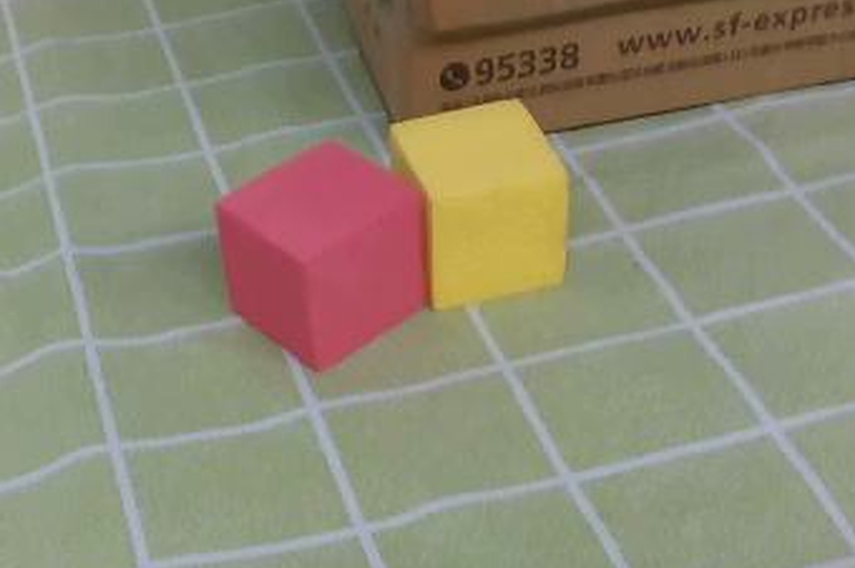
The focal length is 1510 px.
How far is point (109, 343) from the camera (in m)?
0.394
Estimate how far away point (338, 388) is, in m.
0.375
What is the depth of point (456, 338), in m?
0.385
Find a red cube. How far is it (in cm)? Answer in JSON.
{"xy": [323, 237], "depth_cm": 36.1}
